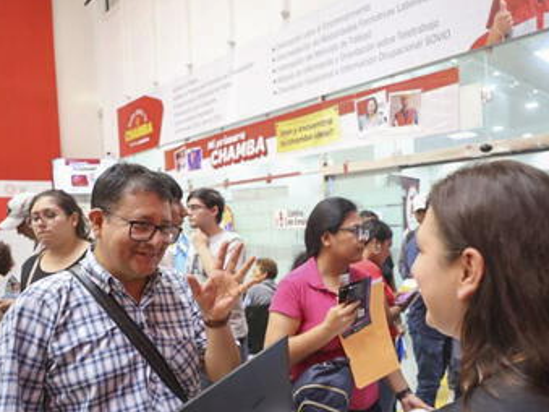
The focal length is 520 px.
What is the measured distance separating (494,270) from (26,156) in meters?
10.1

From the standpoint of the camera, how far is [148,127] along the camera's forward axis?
903 cm

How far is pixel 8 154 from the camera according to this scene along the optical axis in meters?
9.46

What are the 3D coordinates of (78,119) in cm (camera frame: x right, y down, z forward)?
(-365, -159, 1031)

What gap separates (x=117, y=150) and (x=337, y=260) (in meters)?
8.75

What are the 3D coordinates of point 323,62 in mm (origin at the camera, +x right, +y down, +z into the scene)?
(533, -1506, 5650)

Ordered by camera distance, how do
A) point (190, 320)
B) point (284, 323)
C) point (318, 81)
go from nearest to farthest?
1. point (190, 320)
2. point (284, 323)
3. point (318, 81)

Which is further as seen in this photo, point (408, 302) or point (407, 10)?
point (407, 10)

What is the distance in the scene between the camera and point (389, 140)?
4.97 metres

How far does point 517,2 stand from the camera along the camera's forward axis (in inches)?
153

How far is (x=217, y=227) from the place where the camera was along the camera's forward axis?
376cm

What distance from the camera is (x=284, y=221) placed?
647 cm

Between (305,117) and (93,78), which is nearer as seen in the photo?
(305,117)

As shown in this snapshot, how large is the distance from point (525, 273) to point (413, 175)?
435 centimetres

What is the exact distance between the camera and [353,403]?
2020 mm

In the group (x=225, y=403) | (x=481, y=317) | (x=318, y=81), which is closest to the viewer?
(x=481, y=317)

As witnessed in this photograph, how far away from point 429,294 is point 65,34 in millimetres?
10876

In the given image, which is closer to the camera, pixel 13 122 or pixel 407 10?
pixel 407 10

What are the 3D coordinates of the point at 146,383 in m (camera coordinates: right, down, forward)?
(-0.31, 0.44, 1.28)

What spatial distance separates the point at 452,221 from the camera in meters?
0.76

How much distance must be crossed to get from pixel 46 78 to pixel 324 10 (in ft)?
20.7

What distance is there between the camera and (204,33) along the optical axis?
24.9ft

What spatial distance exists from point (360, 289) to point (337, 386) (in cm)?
37
